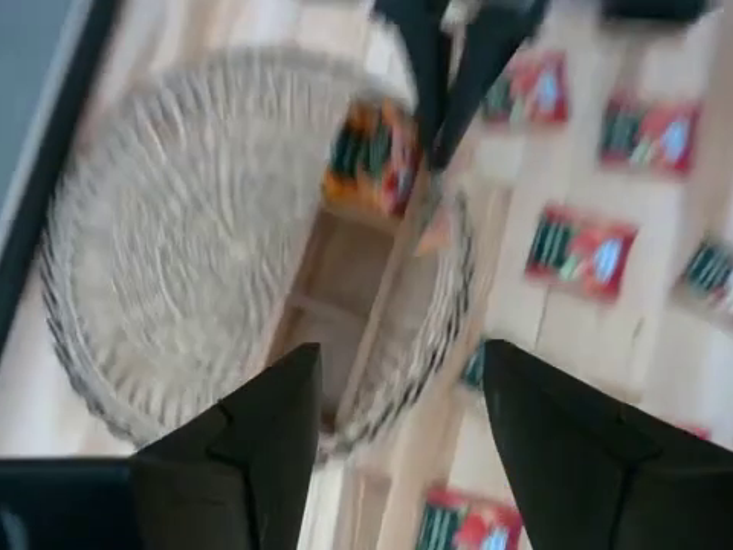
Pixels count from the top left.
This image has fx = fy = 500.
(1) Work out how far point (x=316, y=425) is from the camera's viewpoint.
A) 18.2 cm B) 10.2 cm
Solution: B
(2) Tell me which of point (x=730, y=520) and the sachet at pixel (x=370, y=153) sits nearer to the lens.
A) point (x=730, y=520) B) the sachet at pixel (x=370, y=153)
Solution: A
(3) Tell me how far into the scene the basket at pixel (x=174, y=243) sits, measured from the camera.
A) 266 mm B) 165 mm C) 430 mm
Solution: C
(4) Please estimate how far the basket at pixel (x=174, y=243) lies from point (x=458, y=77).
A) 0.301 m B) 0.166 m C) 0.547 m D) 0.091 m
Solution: A
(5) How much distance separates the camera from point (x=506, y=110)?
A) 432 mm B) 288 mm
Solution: A
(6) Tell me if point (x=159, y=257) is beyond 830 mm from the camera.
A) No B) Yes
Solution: A
